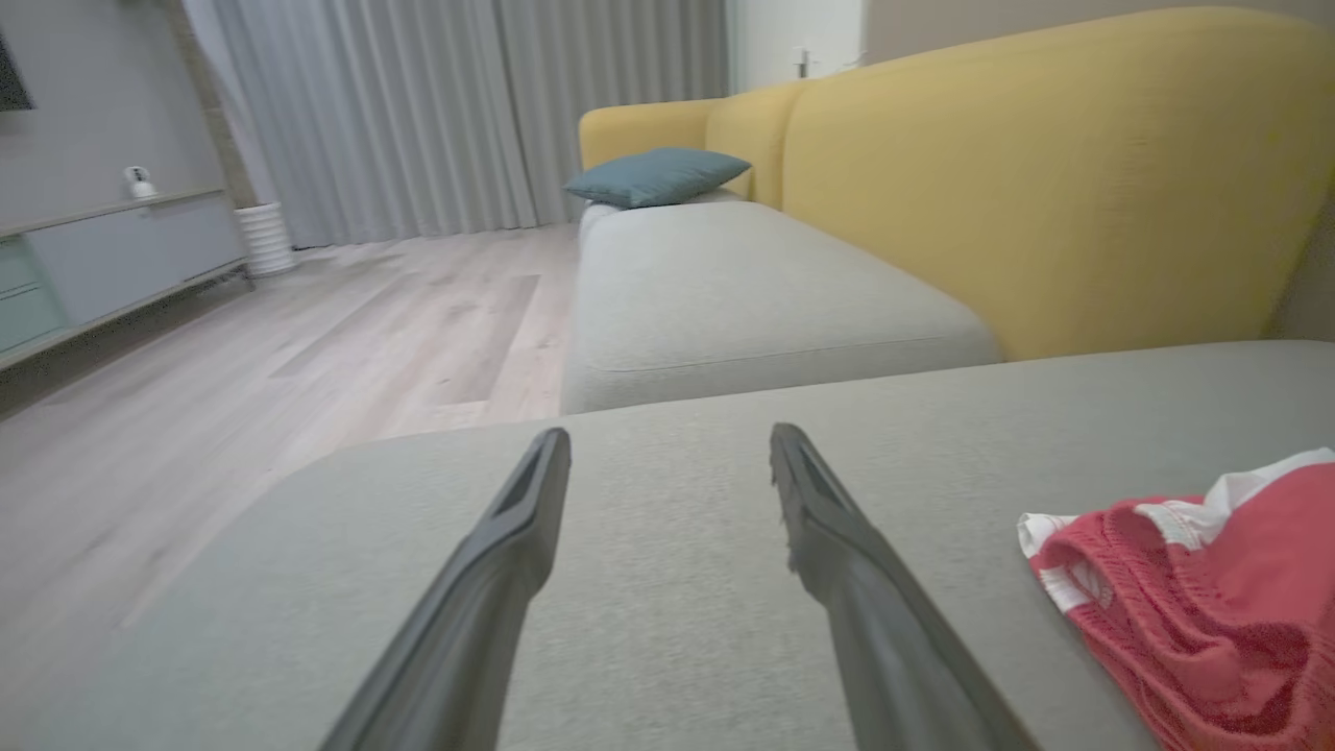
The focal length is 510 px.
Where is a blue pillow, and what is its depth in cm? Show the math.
Location: (658, 171)
Opposite edges: (565, 186), (750, 167)
Size in the image = √((750 - 565)² + (186 - 167)²) = 186 px
Physical size ≈ 64.9 cm
Distance = focal length × physical size / size in the image = 510 × 64.9 / 186 = 178.0 cm
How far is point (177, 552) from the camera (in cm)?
85.2
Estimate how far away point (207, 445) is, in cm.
116.4
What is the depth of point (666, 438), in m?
0.385
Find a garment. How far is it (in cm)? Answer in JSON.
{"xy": [1210, 595], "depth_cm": 18.2}
